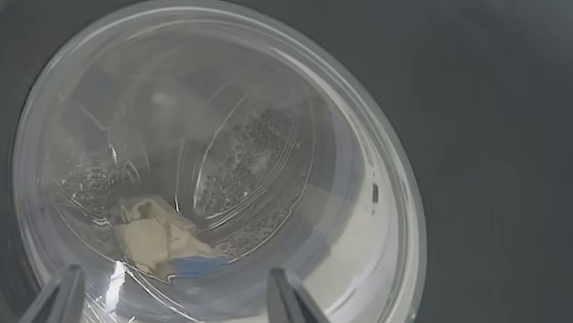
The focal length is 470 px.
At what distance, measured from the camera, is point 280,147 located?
473 millimetres

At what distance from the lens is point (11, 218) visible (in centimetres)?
37.1

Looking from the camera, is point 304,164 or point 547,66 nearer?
point 547,66

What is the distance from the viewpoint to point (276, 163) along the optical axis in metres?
0.48

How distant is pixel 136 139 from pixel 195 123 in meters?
0.06

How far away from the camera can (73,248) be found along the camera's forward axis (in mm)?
418

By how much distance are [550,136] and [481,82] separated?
3.4cm

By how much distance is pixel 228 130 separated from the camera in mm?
464

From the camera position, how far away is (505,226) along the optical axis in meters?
0.24

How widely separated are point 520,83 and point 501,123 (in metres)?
0.02

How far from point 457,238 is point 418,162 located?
42 millimetres

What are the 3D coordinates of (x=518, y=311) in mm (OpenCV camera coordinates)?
(108, 72, 244)

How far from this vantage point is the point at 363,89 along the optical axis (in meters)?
0.25

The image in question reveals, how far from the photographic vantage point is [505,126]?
0.742 ft

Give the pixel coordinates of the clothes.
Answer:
(164, 238)

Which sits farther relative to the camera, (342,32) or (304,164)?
(304,164)

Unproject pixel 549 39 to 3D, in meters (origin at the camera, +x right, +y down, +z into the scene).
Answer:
(0.097, -0.045, 0.207)

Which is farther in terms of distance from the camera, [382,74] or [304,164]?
[304,164]
